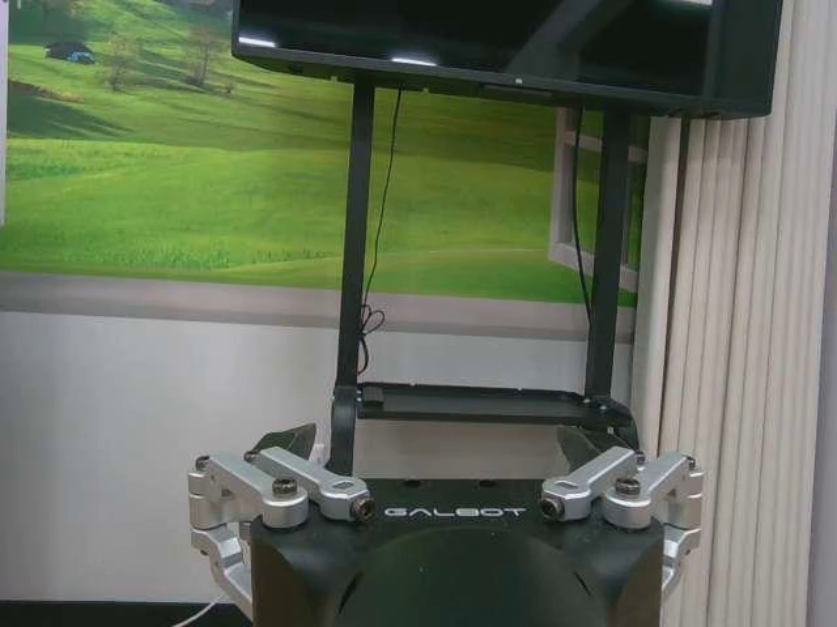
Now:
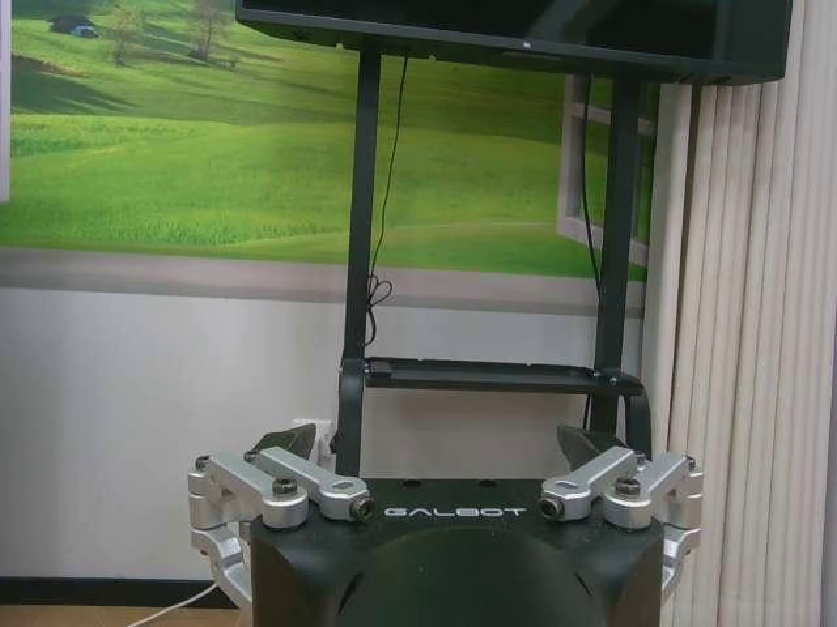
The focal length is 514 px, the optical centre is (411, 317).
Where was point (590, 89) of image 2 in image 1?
[581, 120]
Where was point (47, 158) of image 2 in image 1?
[42, 183]
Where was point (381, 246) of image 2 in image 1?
[374, 272]
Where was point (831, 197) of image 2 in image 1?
[816, 229]
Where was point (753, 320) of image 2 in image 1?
[741, 349]
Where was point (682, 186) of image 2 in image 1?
[671, 216]
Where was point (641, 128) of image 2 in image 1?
[631, 156]
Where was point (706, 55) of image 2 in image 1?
[695, 91]
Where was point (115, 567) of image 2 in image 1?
[107, 590]
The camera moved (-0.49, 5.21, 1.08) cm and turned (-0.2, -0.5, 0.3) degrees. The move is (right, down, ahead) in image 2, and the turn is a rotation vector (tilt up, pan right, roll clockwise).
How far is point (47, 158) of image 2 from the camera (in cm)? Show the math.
Same point in image 1: (42, 183)
Lens distortion: small
Without the rotation = (42, 183) rotated by (0.2, 0.5, -0.3) degrees = (48, 184)
Shift in y = 184 − 158 = 26 px
Pixels from centre = 184 − 317 = -133 px
Depth = (focal length × move down − pixels from centre × move ahead) / shift = (514 × 5.21 − (-133) × 1.08) / 26 = (2677.94 − (-143.64)) / 26 = 2821.58 / 26 = 108.5 cm
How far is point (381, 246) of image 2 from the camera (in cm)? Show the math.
Same point in image 1: (374, 272)
Lens distortion: small
Without the rotation = (374, 272) rotated by (0.2, 0.5, -0.3) degrees = (378, 270)
Shift in y = 270 − 246 = 24 px
Pixels from centre = 270 − 317 = -47 px
Depth = (focal length × move down − pixels from centre × move ahead) / shift = (514 × 5.21 − (-47) × 1.08) / 24 = (2677.94 − (-50.76)) / 24 = 2728.7 / 24 = 113.7 cm
